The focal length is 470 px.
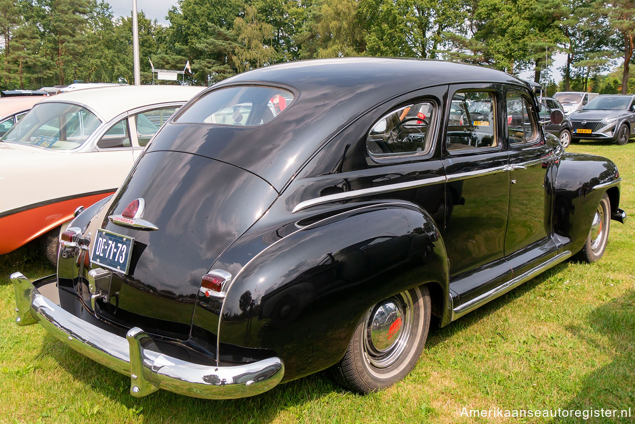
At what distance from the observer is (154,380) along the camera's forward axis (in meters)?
1.99

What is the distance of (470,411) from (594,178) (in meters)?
2.76

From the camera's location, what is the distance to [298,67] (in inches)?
123

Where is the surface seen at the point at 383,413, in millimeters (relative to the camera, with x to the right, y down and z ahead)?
(351, 1066, 2500)

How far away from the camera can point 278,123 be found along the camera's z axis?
2.57 m

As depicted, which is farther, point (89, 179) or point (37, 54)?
point (37, 54)

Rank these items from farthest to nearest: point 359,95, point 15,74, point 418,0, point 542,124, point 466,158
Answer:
point 15,74 → point 418,0 → point 542,124 → point 466,158 → point 359,95

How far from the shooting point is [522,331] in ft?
11.3

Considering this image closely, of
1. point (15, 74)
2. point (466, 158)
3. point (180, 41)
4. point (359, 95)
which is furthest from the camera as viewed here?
point (180, 41)

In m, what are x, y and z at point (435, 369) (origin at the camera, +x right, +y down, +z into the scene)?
(0.74, 0.99, 2.95)

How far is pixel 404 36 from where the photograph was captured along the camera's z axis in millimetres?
37844

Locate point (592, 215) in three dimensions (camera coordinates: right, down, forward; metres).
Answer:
(2.48, 0.03, 4.26)

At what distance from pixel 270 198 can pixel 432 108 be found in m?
1.36

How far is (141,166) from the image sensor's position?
278 centimetres

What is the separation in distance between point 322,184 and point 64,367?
2056 mm

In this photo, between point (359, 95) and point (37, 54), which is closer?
point (359, 95)

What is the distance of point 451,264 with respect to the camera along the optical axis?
122 inches

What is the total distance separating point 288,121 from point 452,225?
4.16ft

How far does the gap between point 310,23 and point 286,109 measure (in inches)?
2039

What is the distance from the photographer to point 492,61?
36281 millimetres

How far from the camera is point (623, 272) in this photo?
4.50 metres

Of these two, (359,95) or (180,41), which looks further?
(180,41)

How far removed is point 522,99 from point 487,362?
7.22 ft
